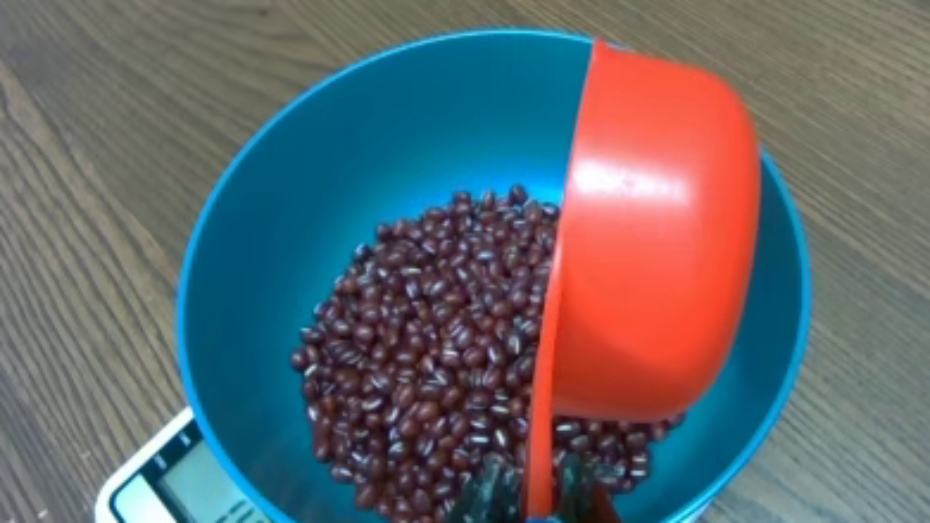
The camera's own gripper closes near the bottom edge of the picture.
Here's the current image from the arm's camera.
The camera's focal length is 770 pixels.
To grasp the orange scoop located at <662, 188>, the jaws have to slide right.
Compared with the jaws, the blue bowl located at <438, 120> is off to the left.
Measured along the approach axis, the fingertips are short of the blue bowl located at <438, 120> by seven inches.
